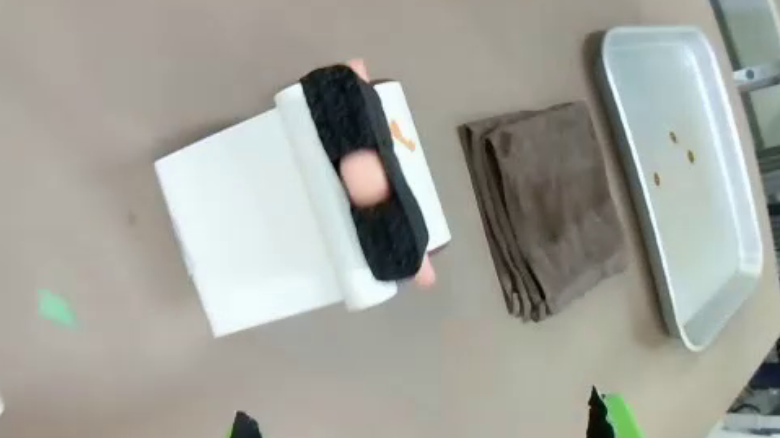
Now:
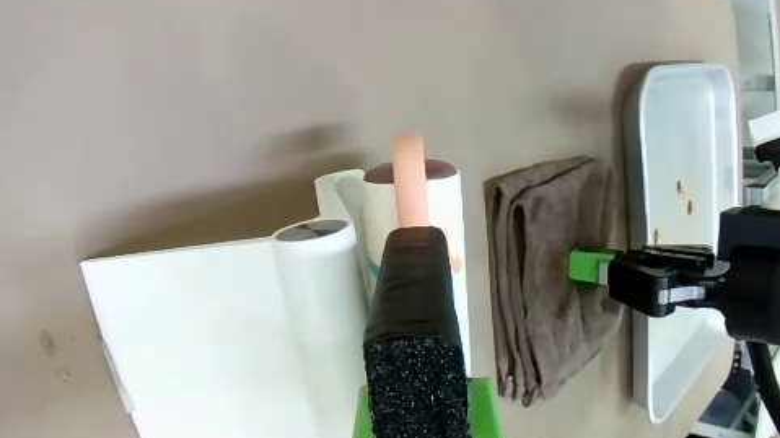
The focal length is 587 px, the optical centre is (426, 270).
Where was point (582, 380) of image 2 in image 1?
[601, 308]
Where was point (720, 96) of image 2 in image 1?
[700, 58]
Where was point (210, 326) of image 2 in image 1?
[244, 182]
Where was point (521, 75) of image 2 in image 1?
[485, 40]
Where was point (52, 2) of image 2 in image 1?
[124, 2]
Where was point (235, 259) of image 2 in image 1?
[256, 127]
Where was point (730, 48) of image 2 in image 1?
[706, 17]
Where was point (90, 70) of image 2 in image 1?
[153, 43]
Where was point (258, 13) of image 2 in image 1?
[264, 4]
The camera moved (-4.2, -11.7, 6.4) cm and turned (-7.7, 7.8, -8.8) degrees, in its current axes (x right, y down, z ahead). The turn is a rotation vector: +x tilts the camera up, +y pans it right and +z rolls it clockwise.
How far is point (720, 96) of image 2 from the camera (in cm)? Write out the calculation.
Same point in image 1: (700, 58)
Lens distortion: too large to triangulate
Depth ≈ 66.4 cm
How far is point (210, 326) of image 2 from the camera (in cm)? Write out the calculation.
Same point in image 1: (244, 182)
Lens distortion: too large to triangulate
Depth ≈ 19.7 cm
